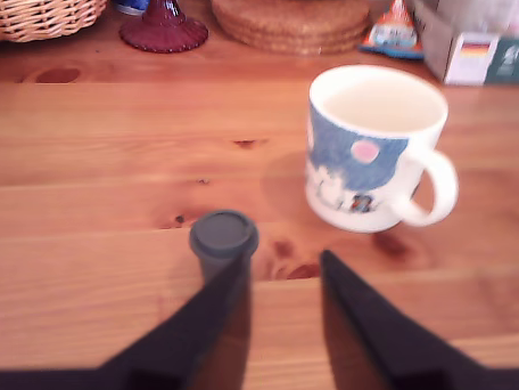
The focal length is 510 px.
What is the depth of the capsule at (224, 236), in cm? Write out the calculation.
Actual size ≈ 3.3 cm
Edge pixels: (197, 255), (251, 220)
Size in pixels = √((251 - 197)² + (255 - 220)²) = 64 px
Depth = focal length × actual size / size in pixels = 510 × 3.3 / 64 = 26.3 cm
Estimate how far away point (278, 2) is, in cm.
56.5
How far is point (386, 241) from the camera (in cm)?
32.6
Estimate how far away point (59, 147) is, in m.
0.382
